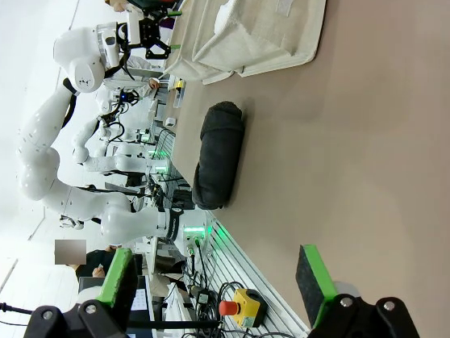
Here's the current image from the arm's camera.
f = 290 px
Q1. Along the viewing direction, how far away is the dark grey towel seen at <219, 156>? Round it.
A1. Close to 0.55 metres.

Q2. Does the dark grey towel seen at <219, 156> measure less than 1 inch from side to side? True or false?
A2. False

